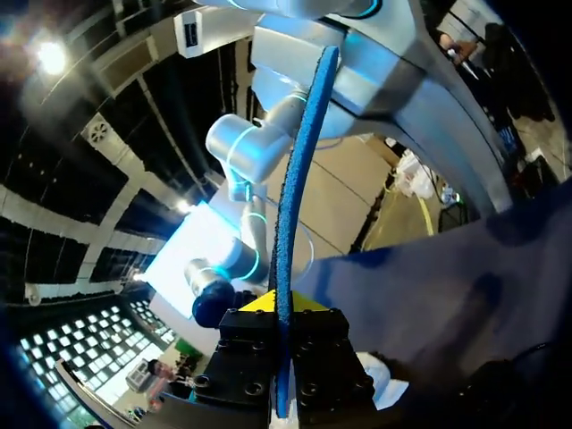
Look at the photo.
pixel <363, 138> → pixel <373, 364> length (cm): 300.1
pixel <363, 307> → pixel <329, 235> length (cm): 198.7
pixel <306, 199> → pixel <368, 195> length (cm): 96.6
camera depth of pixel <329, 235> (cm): 234.2
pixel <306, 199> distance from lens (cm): 236.2
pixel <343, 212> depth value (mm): 2431
